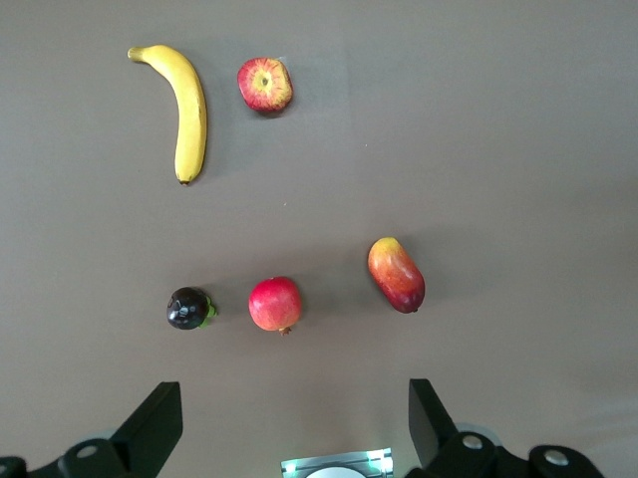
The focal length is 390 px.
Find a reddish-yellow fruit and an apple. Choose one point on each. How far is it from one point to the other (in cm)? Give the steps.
Reddish-yellow fruit: at (395, 273), depth ~ 55.7 cm
Apple: at (264, 84), depth ~ 49.1 cm
Offset in the image plane ~ 30.4 cm
Depth offset = 55.7 - 49.1 = 6.6 cm
Distance = sqrt(offset in the image plane**2 + depth offset**2) = sqrt(30.4**2 + 6.6**2) = 31.1 cm
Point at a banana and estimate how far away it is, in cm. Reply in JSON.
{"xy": [164, 59], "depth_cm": 50.7}
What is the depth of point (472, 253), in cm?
60.3
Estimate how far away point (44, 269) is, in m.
0.588
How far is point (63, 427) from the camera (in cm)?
65.1
